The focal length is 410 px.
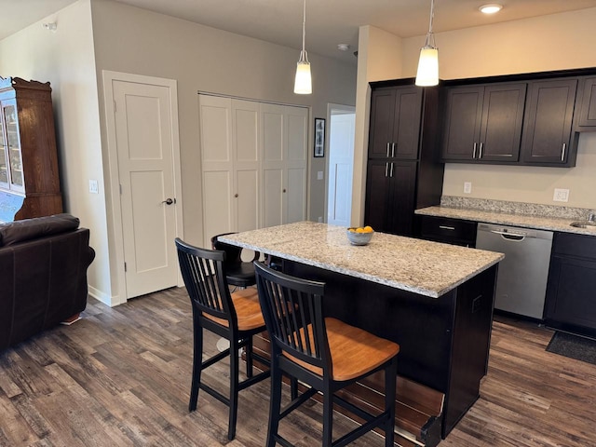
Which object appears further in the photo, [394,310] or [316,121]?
[316,121]

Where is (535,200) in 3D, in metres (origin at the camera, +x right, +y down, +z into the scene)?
(2.23, -0.21, 3.81)

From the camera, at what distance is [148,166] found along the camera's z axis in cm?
388

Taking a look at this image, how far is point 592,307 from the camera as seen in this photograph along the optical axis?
316 centimetres

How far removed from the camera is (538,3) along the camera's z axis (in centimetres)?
330

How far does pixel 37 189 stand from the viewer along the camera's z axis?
13.1 feet

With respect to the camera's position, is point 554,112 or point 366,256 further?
point 554,112

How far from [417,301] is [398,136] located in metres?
2.35

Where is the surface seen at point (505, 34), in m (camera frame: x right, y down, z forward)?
(1.95, -1.78, 3.83)

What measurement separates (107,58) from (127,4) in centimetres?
52

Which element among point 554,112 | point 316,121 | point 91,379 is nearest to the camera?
point 91,379

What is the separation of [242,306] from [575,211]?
3.13m

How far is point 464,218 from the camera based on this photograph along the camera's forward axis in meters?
3.68

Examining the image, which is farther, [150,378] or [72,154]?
[72,154]

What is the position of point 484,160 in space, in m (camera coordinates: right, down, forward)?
(1.76, -0.59, 3.83)

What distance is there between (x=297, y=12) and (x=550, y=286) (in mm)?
3213

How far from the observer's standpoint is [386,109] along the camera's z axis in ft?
13.4

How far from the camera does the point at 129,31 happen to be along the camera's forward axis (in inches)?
143

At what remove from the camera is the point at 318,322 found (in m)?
1.54

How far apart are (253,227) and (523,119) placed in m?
3.08

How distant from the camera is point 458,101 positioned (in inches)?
155

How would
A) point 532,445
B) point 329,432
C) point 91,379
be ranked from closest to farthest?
point 329,432 < point 532,445 < point 91,379

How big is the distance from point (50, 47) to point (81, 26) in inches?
30.6
